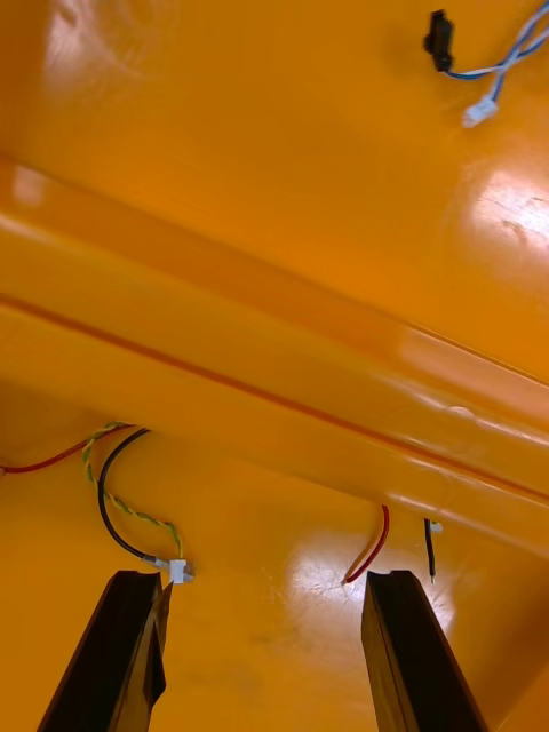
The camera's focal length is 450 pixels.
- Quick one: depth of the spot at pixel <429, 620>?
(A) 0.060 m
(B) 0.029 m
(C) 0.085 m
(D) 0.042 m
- C
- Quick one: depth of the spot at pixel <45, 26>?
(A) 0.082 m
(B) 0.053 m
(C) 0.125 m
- C
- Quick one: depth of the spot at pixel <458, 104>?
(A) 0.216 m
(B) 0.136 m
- B
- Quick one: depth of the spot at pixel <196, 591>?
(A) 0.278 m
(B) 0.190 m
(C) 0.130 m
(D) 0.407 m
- B
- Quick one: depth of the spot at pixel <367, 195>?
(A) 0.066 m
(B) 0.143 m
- B
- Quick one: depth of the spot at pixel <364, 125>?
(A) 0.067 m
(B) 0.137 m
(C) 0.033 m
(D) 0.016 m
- B
